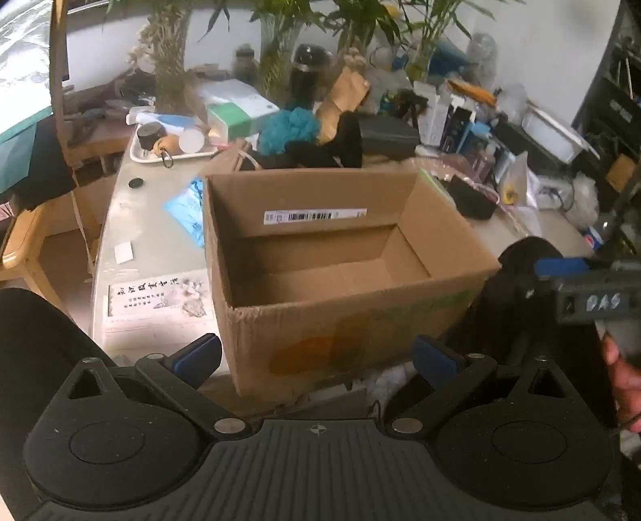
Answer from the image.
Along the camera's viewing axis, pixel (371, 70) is 108 centimetres out.
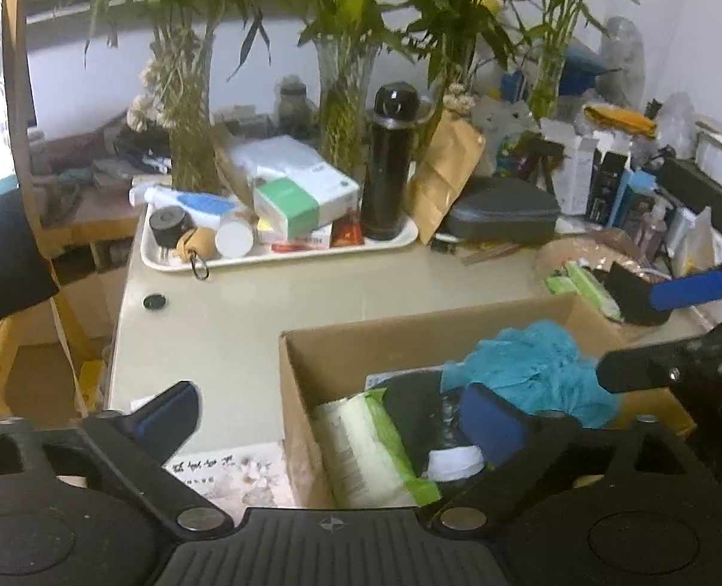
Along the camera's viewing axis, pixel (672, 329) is 60 centimetres out.
